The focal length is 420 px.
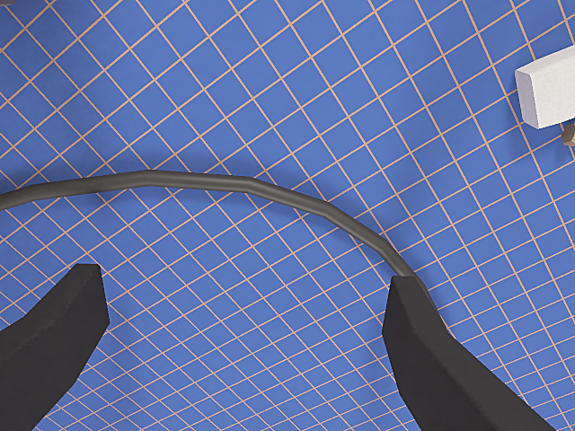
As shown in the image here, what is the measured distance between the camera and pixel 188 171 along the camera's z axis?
0.138m

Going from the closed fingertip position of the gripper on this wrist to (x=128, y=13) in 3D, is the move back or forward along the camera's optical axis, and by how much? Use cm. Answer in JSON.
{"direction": "back", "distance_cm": 2.0}

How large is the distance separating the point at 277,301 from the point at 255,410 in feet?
0.208

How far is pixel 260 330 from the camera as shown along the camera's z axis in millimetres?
169

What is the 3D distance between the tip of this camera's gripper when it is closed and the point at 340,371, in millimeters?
67

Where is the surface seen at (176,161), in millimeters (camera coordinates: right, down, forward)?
(-36, -18, 136)

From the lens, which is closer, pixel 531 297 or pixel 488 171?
pixel 488 171

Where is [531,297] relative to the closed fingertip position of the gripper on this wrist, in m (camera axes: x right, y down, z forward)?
(0.105, 0.003, 0.022)

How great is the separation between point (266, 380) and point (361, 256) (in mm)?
73

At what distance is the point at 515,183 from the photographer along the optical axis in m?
0.137

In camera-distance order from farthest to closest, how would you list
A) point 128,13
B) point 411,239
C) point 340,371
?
point 340,371, point 411,239, point 128,13

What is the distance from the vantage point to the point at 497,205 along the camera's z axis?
14.1cm

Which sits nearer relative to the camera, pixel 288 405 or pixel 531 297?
pixel 531 297

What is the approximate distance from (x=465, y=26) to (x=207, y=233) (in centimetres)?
10.2

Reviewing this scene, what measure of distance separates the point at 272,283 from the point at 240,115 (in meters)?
0.064

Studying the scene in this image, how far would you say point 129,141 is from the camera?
0.439 feet

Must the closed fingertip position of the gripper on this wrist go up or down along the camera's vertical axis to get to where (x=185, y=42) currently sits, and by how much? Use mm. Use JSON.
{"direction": "up", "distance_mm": 77}

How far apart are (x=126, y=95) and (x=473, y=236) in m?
0.123

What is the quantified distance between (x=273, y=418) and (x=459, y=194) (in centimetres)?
13.0

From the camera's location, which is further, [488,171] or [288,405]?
[288,405]

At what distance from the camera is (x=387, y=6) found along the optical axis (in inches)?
4.51

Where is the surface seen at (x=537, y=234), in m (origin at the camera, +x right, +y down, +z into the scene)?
(0.087, 0.007, 0.146)

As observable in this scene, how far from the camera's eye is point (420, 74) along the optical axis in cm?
12.2

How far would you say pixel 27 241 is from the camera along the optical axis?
0.499 feet

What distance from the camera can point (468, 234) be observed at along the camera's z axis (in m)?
0.146

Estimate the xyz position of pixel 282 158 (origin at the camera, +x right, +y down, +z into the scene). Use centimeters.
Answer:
(-0.2, -1.8, 13.5)

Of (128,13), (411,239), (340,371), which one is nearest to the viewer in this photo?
(128,13)
